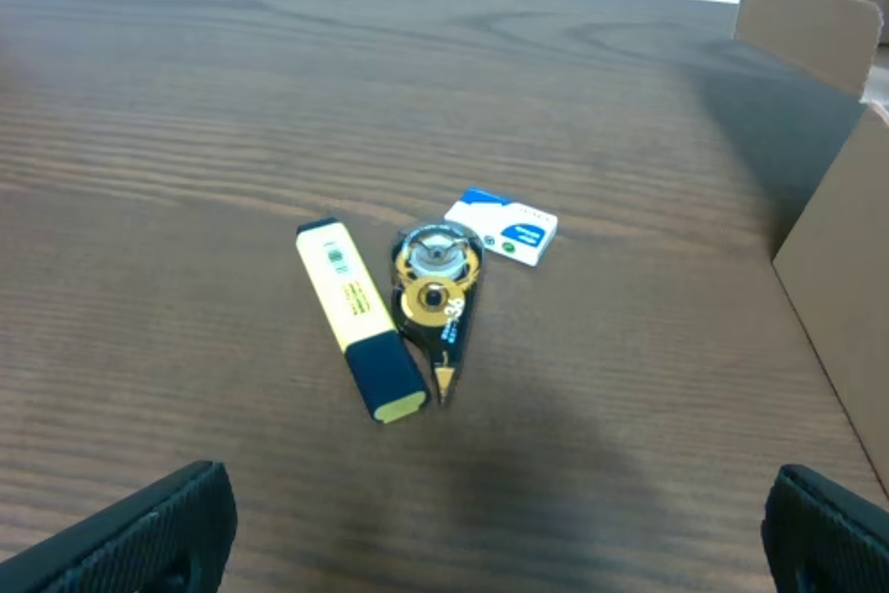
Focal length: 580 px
[INFO] TCP lateral offset to the yellow highlighter located at (x=390, y=381): 4.2 cm left
[INFO] the yellow highlighter located at (x=390, y=381) forward offset from the gripper tips along the approach axis: 12.4 cm
